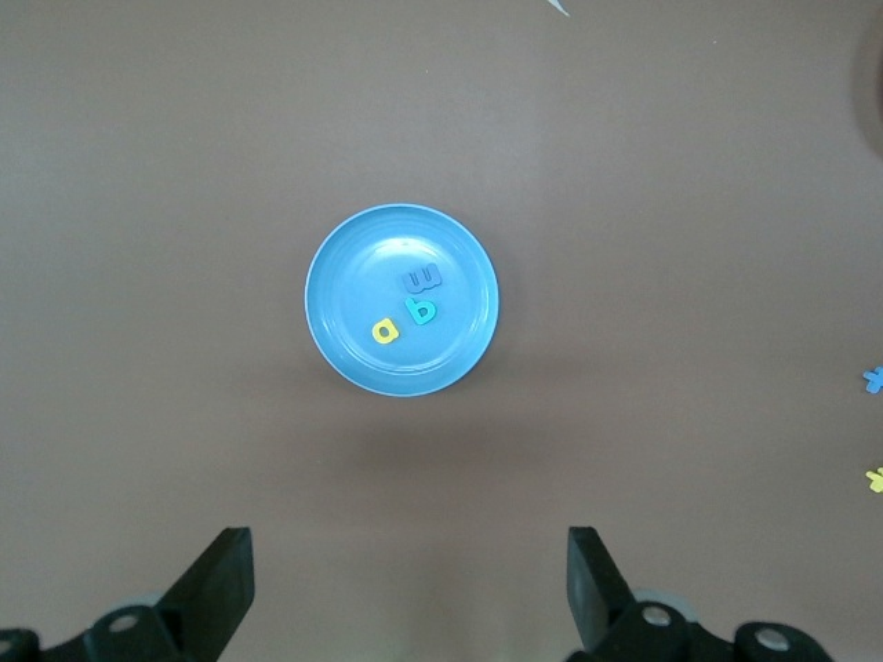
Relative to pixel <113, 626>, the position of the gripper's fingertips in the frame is higher.
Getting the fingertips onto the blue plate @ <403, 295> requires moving 3.5 centimetres left, 7.0 centimetres up and 40.5 centimetres forward.
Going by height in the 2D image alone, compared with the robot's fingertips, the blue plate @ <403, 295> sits higher.
